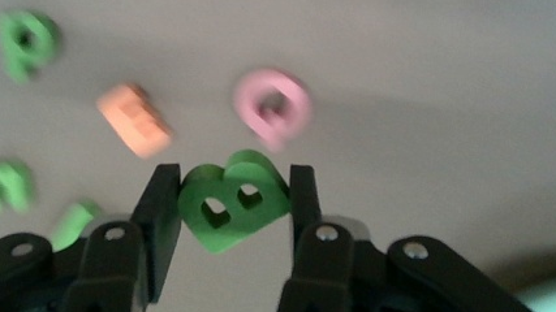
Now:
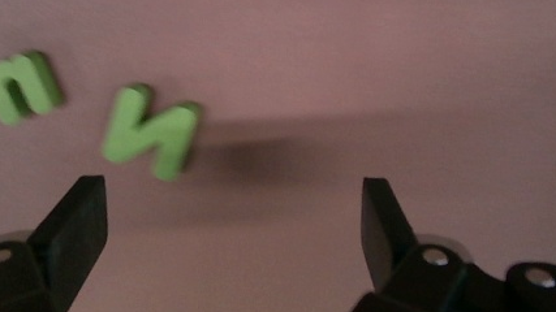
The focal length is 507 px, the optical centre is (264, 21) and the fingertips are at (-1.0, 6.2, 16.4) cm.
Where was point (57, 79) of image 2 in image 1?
[34, 191]
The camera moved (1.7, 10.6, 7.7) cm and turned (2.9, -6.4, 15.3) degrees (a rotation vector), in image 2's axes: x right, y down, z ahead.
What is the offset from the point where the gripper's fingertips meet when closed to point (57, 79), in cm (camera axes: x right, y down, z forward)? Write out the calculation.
Same point in image 1: (34, 191)
Lens distortion: small
With the camera's turn undone = (34, 191) rotated by (-2.9, 6.4, -15.3) degrees = (149, 260)
Parallax in y = 260 - 79 = 181 px
Pixels from centre = 260 - 21 = 239 px
Depth = (focal length · move down - pixels from centre · move ahead) / parallax = (507 · 10.6 - 239 · 7.7) / 181 = (5374.2 - 1840.3) / 181 = 3533.9 / 181 = 19.5 cm
Right of the camera = (x - centre x) · depth / focal length = (57 - 264) · 19.5 / 507 = -8.0 cm
Down from the camera = (y - centre y) · depth / focal length = (79 - 21) · 19.5 / 507 = 2.2 cm
Offset = (right, down, depth) - fingertips = (-8.0, 2.2, 19.5) - (-1.0, 6.2, 16.4) = (-7.0, -4.0, 3.1) cm
Between the fingers? no
